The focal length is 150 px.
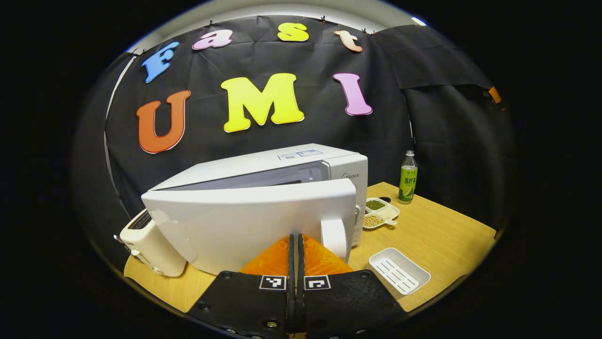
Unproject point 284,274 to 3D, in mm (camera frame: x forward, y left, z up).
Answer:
(74, 10, -75)

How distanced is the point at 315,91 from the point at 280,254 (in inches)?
29.28

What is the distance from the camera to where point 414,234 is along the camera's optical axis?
0.28 metres

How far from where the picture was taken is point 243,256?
0.14 metres

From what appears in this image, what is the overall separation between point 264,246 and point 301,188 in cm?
8.3

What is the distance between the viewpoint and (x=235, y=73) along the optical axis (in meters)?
0.50

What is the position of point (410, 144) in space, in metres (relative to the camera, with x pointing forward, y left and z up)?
(0.756, -0.711, 0.195)

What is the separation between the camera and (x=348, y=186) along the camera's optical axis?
0.427 feet

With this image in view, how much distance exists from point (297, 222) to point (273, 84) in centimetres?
67.1

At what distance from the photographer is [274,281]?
0.199 feet

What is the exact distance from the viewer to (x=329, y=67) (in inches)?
23.97

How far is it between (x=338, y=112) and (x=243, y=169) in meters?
0.60

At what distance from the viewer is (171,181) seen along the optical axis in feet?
0.67

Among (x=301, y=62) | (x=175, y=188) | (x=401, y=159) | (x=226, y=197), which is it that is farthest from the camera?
(x=401, y=159)

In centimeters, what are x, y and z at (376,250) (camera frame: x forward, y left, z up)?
(27.4, -18.2, -21.1)

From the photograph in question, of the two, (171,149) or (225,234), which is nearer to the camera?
(225,234)

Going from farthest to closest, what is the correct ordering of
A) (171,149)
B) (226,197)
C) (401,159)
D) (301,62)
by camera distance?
1. (401,159)
2. (301,62)
3. (171,149)
4. (226,197)

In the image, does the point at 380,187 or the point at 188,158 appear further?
the point at 380,187

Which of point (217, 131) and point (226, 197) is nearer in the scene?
point (226, 197)

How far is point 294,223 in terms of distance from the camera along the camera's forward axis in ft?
0.43

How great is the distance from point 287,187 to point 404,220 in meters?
0.42

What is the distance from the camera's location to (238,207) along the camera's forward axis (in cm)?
12.1

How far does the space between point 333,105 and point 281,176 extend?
59.0 cm
